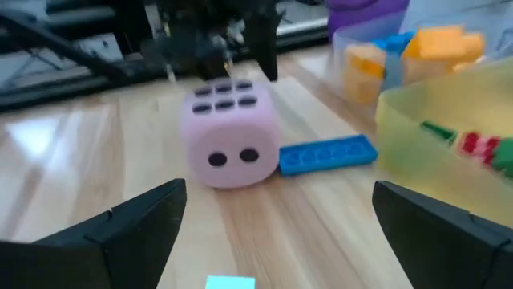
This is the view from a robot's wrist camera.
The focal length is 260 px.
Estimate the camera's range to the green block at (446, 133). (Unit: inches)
9.9 in
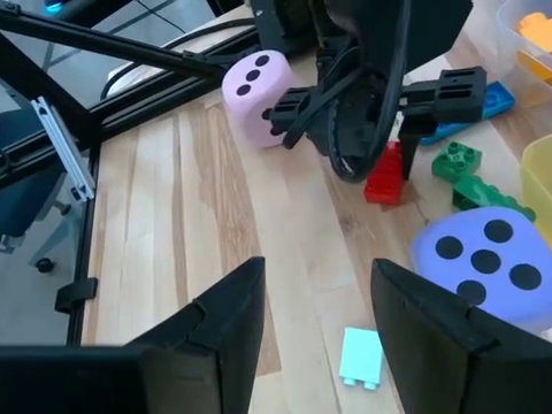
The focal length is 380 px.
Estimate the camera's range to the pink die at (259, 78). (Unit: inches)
15.8 in
